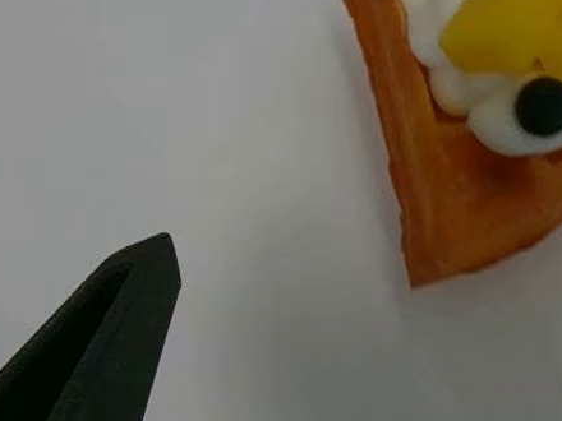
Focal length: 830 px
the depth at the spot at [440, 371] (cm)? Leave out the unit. 21.8
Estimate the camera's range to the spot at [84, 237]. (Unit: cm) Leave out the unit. 23.5
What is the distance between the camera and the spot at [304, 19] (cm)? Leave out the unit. 27.1
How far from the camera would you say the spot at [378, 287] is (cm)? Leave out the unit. 22.9
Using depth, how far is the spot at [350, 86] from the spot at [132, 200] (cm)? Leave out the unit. 7.5
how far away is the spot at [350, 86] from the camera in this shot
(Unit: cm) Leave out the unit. 26.0
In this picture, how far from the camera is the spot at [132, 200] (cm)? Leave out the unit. 24.1
